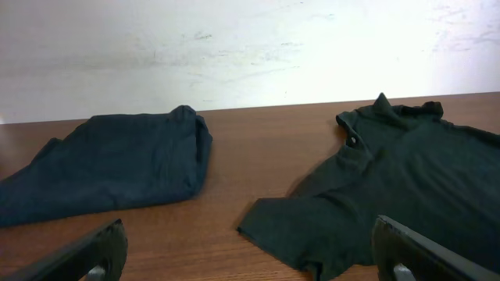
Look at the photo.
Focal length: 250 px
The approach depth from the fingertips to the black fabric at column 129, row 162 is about 24.8 cm.
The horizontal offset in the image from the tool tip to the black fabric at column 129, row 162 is 17.8 cm left.
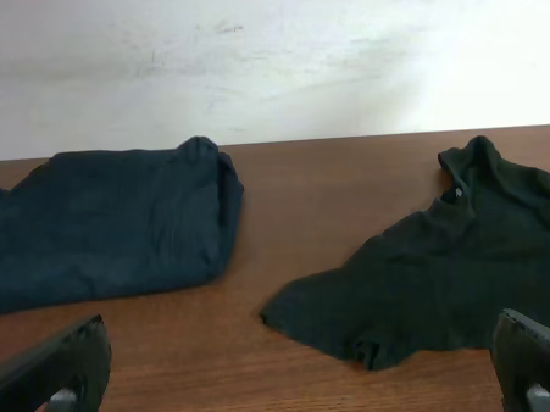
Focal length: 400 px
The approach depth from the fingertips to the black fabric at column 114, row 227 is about 24.7 cm.
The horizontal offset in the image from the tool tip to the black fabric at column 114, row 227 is 17.8 cm left.
